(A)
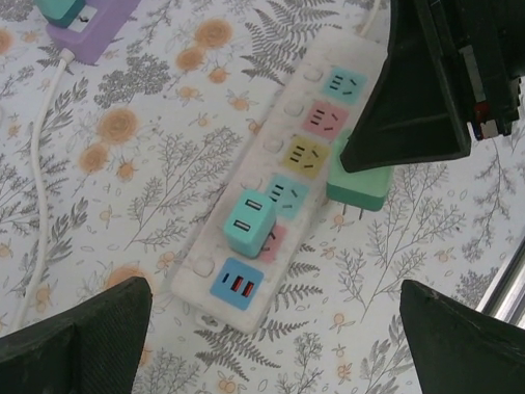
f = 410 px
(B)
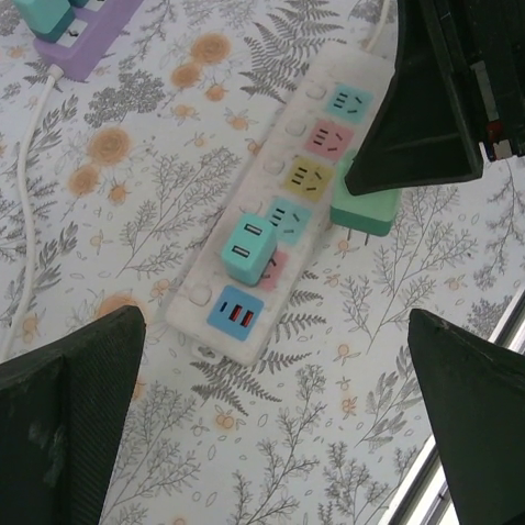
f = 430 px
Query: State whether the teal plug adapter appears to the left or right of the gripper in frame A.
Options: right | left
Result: left
